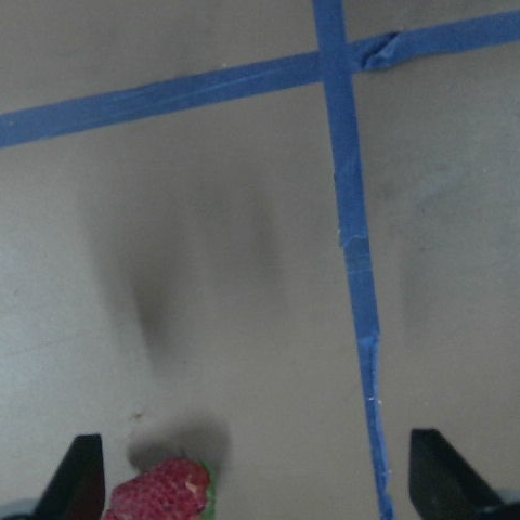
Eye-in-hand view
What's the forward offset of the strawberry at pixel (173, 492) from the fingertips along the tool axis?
1.0 cm in the pointing direction.
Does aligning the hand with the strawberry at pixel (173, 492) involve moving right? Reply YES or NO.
NO
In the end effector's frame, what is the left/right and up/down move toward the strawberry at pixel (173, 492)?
You'd move 2.6 cm to the left and 2.3 cm down.
